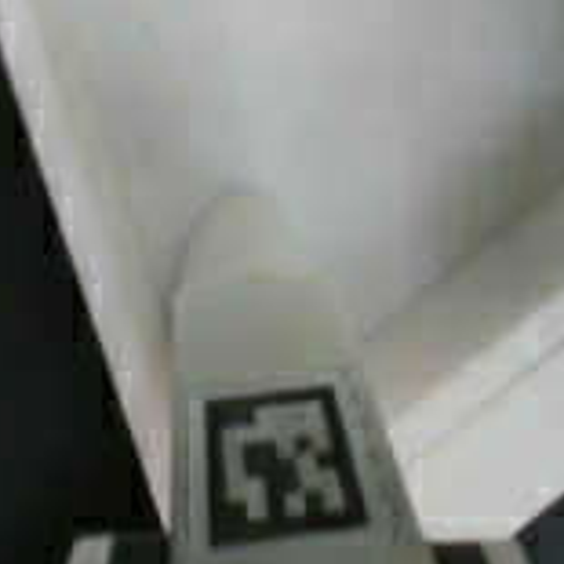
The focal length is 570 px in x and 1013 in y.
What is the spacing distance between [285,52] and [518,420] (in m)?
0.070

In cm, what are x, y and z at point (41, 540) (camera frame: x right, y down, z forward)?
(-6.4, 3.9, 15.0)

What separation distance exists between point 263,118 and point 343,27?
0.022 meters

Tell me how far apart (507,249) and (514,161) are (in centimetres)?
1.3

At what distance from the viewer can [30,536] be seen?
15.0cm

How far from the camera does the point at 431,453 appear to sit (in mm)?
129

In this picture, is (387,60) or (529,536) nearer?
(387,60)

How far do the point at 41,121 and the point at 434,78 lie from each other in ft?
0.295

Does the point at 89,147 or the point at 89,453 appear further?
the point at 89,453

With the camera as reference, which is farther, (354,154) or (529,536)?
(529,536)

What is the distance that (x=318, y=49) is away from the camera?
136mm

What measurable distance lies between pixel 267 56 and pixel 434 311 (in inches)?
2.14

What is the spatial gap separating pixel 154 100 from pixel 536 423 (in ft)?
0.314

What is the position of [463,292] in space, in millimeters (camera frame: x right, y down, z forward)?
(44, 1, 143)

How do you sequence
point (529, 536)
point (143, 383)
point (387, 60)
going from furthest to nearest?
1. point (529, 536)
2. point (387, 60)
3. point (143, 383)

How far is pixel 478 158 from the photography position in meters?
0.147

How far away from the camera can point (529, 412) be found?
131mm

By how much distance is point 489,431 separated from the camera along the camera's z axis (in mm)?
130

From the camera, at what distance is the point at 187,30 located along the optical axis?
13.0cm

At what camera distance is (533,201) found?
151 mm

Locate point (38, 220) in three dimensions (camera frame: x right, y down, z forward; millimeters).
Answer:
(-58, -8, 135)

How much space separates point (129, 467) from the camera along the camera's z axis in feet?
0.492

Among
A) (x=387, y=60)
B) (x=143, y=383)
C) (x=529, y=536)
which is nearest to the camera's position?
(x=143, y=383)
